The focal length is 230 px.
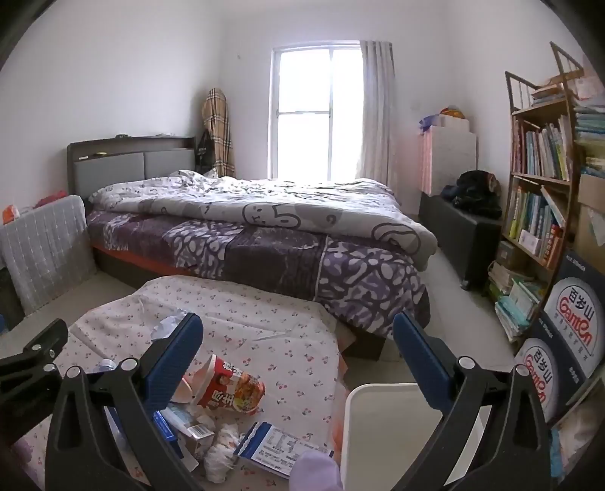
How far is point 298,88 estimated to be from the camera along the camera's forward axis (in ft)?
7.57

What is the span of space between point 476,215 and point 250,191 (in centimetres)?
135.2

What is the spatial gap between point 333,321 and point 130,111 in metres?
2.33

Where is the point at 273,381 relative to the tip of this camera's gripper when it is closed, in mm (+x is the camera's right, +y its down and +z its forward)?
(-39, 169, 194)

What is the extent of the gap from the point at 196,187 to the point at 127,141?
0.83 meters

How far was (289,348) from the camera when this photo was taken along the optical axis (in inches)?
15.50

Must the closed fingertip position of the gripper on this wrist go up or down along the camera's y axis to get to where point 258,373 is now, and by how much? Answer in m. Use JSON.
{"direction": "down", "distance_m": 0.163}

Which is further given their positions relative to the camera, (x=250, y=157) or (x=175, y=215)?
(x=250, y=157)

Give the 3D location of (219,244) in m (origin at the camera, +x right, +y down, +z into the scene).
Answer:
(-0.231, -0.018, 0.663)

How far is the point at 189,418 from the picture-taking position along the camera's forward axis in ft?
0.69

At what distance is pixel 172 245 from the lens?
71.8cm

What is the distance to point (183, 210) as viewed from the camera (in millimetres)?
893

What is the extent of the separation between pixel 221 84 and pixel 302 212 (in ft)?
9.53

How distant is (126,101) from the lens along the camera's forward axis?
1339 millimetres

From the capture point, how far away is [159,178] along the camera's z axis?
171.2 centimetres

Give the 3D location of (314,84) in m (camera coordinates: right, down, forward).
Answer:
(0.196, -1.959, 2.230)

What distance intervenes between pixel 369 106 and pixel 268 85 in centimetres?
124.9

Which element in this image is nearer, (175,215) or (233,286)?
(233,286)

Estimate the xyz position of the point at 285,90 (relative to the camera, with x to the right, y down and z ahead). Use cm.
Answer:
(-14.7, -194.4, 235.4)

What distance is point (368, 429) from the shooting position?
0.29 m

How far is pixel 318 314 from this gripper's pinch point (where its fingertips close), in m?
0.39

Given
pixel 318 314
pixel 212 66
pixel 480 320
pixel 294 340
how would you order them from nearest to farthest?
1. pixel 294 340
2. pixel 318 314
3. pixel 480 320
4. pixel 212 66

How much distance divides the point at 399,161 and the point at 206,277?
88.43 inches

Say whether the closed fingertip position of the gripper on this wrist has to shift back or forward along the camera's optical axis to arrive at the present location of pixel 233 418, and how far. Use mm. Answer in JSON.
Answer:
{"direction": "forward", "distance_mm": 124}

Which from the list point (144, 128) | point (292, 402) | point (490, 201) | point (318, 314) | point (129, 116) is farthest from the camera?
point (144, 128)

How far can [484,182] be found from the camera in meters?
1.15

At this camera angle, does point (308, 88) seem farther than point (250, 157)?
No
